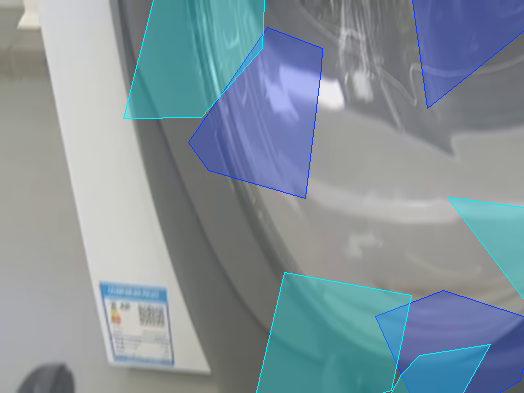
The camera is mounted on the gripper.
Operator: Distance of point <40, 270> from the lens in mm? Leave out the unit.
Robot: 801
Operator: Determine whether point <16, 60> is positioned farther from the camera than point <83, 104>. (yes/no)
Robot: yes
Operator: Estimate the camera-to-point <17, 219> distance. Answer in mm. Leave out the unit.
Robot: 900
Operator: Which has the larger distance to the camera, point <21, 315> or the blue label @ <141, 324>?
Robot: point <21, 315>
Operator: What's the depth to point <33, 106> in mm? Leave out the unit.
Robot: 1232
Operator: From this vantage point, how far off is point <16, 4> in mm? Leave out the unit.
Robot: 1375
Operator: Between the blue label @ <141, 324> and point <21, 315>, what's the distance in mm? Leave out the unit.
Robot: 210
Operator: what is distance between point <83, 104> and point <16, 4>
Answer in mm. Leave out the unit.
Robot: 1034
